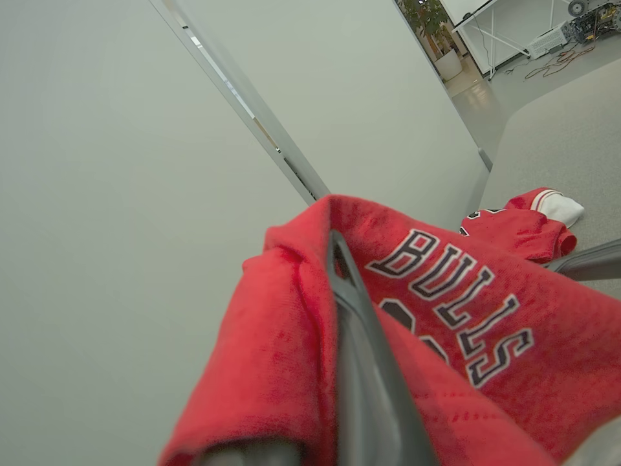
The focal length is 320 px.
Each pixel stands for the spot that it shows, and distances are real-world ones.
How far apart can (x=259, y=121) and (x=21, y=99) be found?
1.362 feet

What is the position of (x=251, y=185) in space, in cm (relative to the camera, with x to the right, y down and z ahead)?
(-12.1, -10.0, 65.2)

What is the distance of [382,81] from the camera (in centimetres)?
105.4

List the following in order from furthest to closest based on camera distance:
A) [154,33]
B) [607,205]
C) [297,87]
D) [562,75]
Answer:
1. [562,75]
2. [297,87]
3. [154,33]
4. [607,205]

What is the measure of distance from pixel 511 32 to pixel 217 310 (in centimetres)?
406.4

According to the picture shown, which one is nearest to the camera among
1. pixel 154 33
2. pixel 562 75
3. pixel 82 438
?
pixel 82 438

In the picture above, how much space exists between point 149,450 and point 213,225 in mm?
354

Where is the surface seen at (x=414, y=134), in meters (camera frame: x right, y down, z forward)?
(0.370, -0.348, 1.100)

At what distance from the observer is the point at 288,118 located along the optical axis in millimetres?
759

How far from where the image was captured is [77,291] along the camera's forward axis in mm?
425

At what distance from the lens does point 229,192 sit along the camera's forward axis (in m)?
0.617

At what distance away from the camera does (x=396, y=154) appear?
39.42 inches

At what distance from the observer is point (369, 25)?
1092 mm

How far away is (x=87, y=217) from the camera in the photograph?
0.449 meters

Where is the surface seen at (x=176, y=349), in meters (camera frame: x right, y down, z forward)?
(-0.209, 0.182, 0.494)

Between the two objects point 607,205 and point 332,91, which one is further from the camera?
point 332,91

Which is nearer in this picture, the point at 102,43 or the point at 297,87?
the point at 102,43

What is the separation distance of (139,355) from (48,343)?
0.114 m

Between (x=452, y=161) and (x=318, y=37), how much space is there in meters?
0.690

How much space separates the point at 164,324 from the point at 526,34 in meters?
4.122

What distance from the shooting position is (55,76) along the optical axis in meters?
0.451

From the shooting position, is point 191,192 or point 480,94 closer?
point 191,192

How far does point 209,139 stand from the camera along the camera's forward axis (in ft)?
2.015
